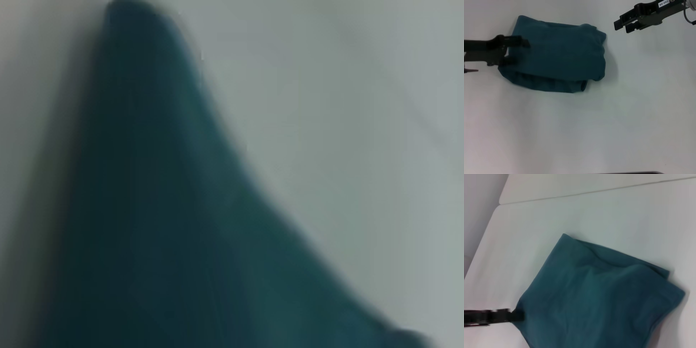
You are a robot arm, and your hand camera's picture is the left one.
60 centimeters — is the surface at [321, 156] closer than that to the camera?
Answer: yes
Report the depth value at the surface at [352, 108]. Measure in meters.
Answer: around 0.412 meters
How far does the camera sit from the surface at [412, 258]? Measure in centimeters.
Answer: around 43.3 centimeters
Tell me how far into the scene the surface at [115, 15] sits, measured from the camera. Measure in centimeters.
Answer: around 27.3 centimeters
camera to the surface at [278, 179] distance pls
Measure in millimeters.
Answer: around 337 millimeters
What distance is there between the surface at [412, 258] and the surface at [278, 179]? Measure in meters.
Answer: around 0.125 meters
